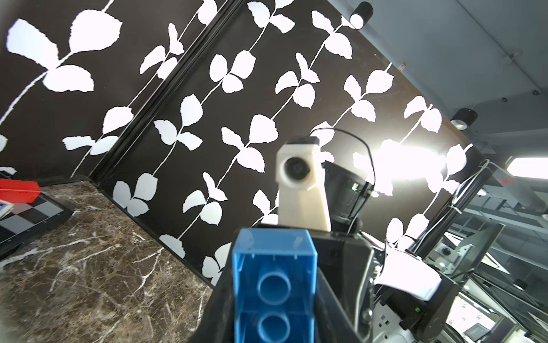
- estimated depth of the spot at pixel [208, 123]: 26.0 inches
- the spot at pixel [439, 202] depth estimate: 26.9 inches
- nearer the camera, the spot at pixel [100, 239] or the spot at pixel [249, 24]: the spot at pixel [100, 239]
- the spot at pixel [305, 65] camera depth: 26.0 inches
